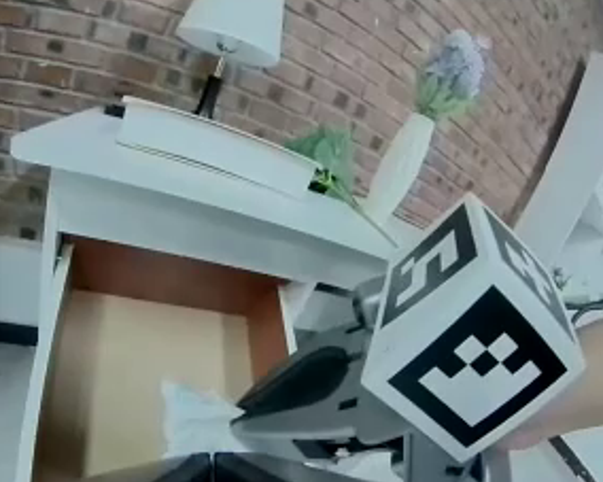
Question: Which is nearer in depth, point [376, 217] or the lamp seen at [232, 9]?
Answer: lamp seen at [232, 9]

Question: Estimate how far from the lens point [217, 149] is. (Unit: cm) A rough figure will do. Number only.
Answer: 33

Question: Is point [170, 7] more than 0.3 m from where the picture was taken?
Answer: Yes

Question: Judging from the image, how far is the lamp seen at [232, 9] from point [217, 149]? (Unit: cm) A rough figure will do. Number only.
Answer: 40

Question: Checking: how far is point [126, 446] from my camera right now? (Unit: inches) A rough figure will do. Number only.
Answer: 11

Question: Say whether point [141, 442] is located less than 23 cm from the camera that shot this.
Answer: No

